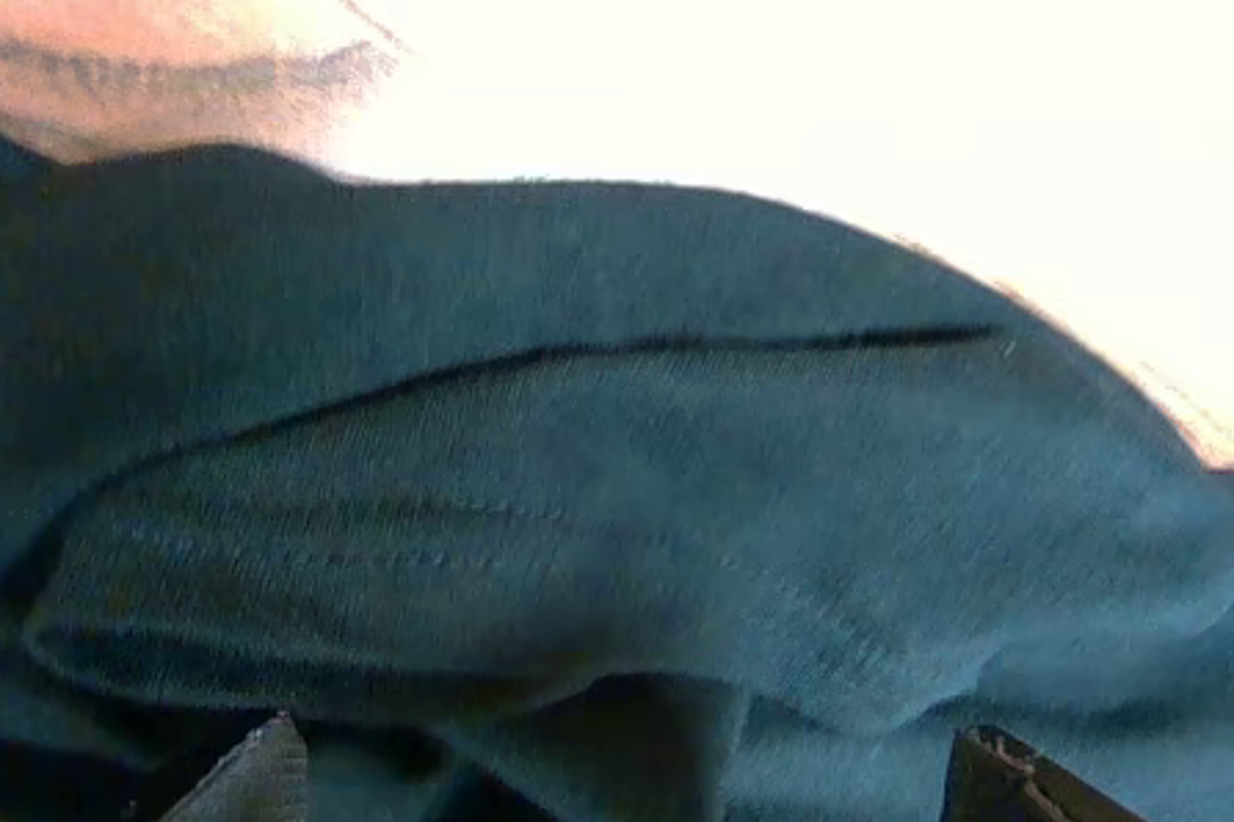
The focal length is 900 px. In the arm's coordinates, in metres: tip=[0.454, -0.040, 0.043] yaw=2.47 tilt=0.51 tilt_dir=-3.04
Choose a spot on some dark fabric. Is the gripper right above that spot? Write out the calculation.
Dark fabric: pixel (592, 484)
Spot straight below the gripper: (543, 671)
Gap right in the image ≈ 0.006 m
Gap up in the image ≈ 0.026 m
Image right, in the arm's axes = (cos(yaw), sin(yaw)) = (cos(2.47), sin(2.47)) = (-0.783, 0.622)
Image up, in the arm's axes = (-sin(yaw), cos(yaw)) = (-0.622, -0.783)
Move = gap right · image right + gap up · image up = 0.006 · (-0.783, 0.622) + 0.026 · (-0.622, -0.783) = (-0.021, -0.017) m
Goal = tip + move = (0.454, -0.040) + (-0.021, -0.017) = (0.433, -0.057) m
Distance to move = √((-0.021)² + (-0.017)²) = 0.027 m
Lined up (within 0.02 m)? 0.027 ≥ 0.02, so no
